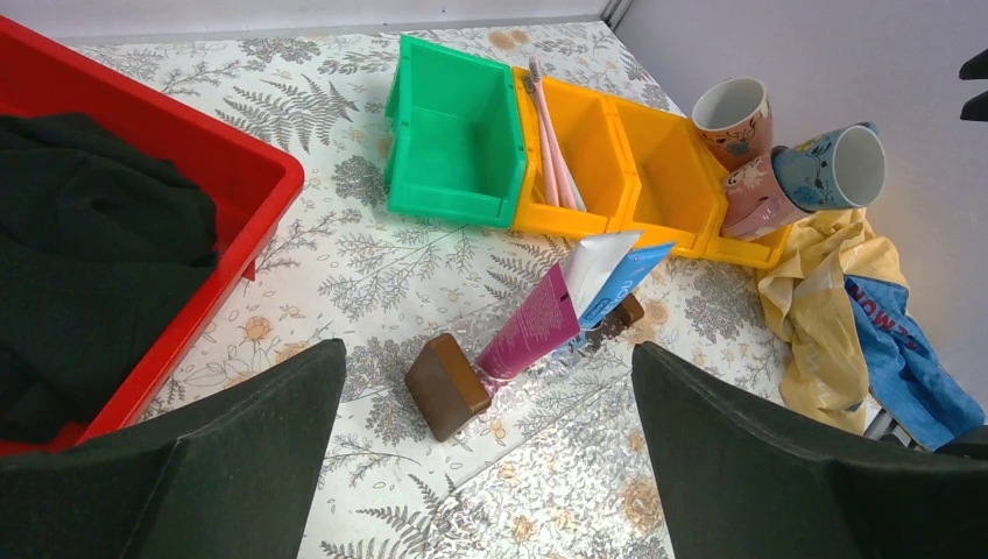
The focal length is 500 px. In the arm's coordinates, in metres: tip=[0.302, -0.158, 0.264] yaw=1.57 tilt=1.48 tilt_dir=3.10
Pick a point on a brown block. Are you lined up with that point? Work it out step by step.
Brown block: at (444, 384)
Where the gripper would land, going straight down: (362, 505)
Gap right in the picture ≈ 0.035 m
Gap up in the picture ≈ 0.068 m
Picture right, in the arm's axes = (cos(yaw), sin(yaw)) = (cos(1.57), sin(1.57)) = (0.001, 1.000)
Picture up, in the arm's axes = (-sin(yaw), cos(yaw)) = (-1.000, 0.001)
Move = gap right * picture right + gap up * picture up = 0.035 * (0.001, 1.000) + 0.068 * (-1.000, 0.001) = (-0.068, 0.035) m
New position = tip + move = (0.302, -0.158) + (-0.068, 0.035) = (0.234, -0.123) m
Length of the move = sqrt((-0.068)^2 + 0.035^2) = 0.076 m
Lined up (within 0.02 m)? 0.076 >= 0.02, so no
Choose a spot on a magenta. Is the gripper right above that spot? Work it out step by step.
Magenta: at (543, 325)
Where the gripper would land, going straight down: (362, 505)
Gap right in the picture ≈ 0.077 m
Gap up in the picture ≈ 0.085 m
Picture right, in the arm's axes = (cos(yaw), sin(yaw)) = (cos(1.57), sin(1.57)) = (0.001, 1.000)
Picture up, in the arm's axes = (-sin(yaw), cos(yaw)) = (-1.000, 0.001)
Move = gap right * picture right + gap up * picture up = 0.077 * (0.001, 1.000) + 0.085 * (-1.000, 0.001) = (-0.085, 0.077) m
New position = tip + move = (0.302, -0.158) + (-0.085, 0.077) = (0.217, -0.081) m
Length of the move = sqrt((-0.085)^2 + 0.077^2) = 0.115 m
Lined up (within 0.02 m)? 0.115 >= 0.02, so no
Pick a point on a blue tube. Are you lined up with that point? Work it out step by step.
Blue tube: at (643, 259)
Where the gripper would land, going straight down: (362, 505)
Gap right in the picture ≈ 0.149 m
Gap up in the picture ≈ 0.143 m
Picture right, in the arm's axes = (cos(yaw), sin(yaw)) = (cos(1.57), sin(1.57)) = (0.001, 1.000)
Picture up, in the arm's axes = (-sin(yaw), cos(yaw)) = (-1.000, 0.001)
Move = gap right * picture right + gap up * picture up = 0.149 * (0.001, 1.000) + 0.143 * (-1.000, 0.001) = (-0.143, 0.149) m
New position = tip + move = (0.302, -0.158) + (-0.143, 0.149) = (0.159, -0.009) m
Length of the move = sqrt((-0.143)^2 + 0.149^2) = 0.207 m
Lined up (within 0.02 m)? 0.207 >= 0.02, so no
